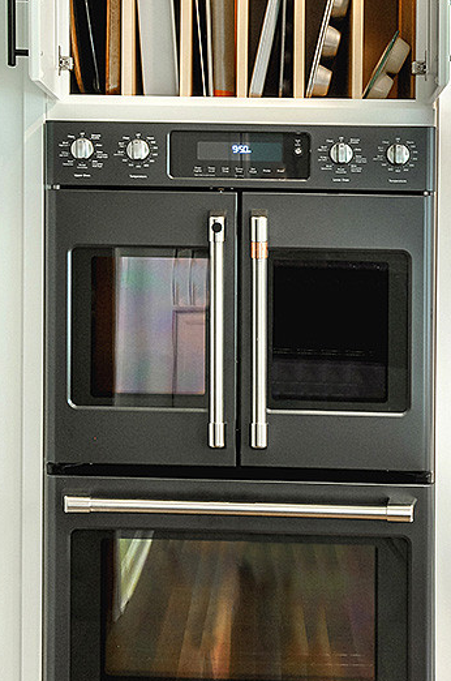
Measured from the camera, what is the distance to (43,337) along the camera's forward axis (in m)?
1.85

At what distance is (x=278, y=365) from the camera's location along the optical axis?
1.83m

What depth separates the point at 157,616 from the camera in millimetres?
1905

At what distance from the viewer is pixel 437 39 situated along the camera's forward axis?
63.1 inches

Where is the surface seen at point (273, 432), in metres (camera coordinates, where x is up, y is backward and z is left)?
(-0.17, -1.84, -0.09)

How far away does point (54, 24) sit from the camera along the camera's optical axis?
5.38 feet

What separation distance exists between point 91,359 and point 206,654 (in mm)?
617

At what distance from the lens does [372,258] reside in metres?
1.81

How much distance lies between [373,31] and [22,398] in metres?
1.11

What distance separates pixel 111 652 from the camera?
1917 millimetres

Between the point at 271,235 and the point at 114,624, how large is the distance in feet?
2.67

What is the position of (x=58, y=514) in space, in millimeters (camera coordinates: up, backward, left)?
(-335, -1887, 325)

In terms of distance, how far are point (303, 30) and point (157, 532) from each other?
1003 mm

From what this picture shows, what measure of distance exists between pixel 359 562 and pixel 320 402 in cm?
32

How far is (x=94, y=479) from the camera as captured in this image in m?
1.87

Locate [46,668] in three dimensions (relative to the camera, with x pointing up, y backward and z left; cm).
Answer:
(-63, -192, 35)

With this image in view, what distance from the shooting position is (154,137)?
70.3 inches

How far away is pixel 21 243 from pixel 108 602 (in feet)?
2.35
